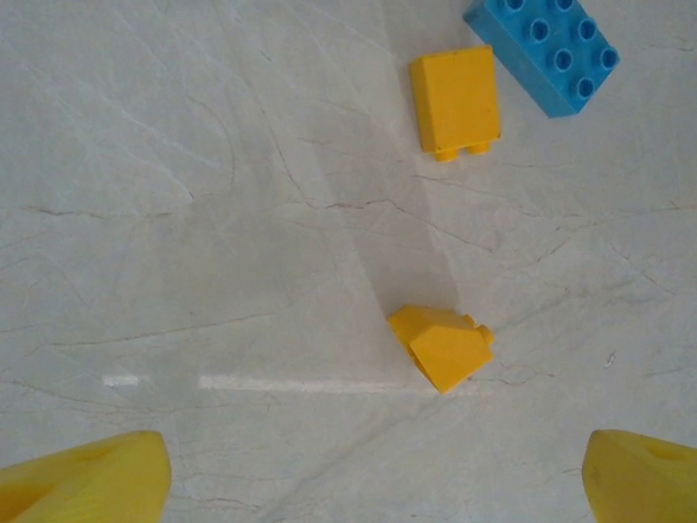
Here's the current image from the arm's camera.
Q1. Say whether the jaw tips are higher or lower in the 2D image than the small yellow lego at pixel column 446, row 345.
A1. In the 2D image, the jaw tips appear lower than the small yellow lego at pixel column 446, row 345.

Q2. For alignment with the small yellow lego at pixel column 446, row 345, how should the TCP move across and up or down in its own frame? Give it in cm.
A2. Move the gripper 3.1 cm to the right and 3.9 cm down.

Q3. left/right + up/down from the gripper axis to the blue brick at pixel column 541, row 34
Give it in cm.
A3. Aligning the claw with the blue brick at pixel column 541, row 34 in the gripper's frame takes 6.8 cm to the right and 7.9 cm up.

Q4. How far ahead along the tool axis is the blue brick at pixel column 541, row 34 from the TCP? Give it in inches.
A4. The blue brick at pixel column 541, row 34 is 5.7 in ahead.

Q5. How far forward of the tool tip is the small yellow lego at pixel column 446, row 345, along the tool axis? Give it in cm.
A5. About 9.6 cm, forward only.

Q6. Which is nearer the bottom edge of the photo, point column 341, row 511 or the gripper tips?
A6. Point column 341, row 511 is closer to the bottom edge than the gripper tips.

